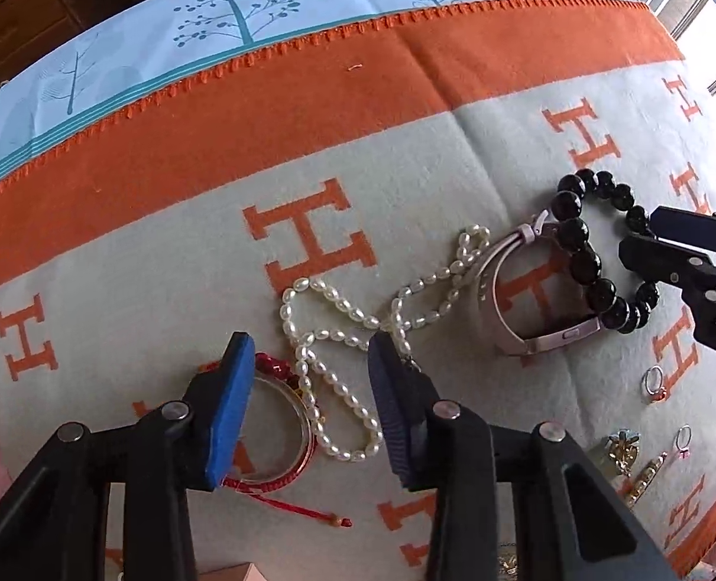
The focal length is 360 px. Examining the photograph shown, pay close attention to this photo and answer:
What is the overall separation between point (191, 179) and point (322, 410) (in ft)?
0.419

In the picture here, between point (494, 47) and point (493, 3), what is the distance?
5.2 cm

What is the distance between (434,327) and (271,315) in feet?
0.237

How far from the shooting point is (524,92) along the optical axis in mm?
177

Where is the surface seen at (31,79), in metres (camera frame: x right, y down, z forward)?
(-0.262, -0.163, 0.163)

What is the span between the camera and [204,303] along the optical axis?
155mm

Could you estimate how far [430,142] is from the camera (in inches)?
6.69

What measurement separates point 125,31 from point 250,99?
0.138m

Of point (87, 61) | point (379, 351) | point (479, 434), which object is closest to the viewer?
point (479, 434)

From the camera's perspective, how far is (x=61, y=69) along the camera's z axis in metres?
0.165

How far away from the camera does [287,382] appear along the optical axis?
15.4 cm

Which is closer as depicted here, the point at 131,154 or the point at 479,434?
the point at 479,434

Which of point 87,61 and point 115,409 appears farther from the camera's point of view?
point 87,61

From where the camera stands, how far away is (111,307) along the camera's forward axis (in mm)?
152

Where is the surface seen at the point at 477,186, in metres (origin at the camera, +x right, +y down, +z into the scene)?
(0.060, -0.050, 0.169)

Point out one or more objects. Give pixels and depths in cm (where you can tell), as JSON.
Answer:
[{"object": "H-patterned blanket", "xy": [180, 249], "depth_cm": 15.7}, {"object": "gold brooch", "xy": [624, 450]}, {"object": "white pearl necklace", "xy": [321, 287]}, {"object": "clear bangle", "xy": [289, 470]}]

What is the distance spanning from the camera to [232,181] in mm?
162

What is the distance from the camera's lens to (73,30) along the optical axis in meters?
0.512
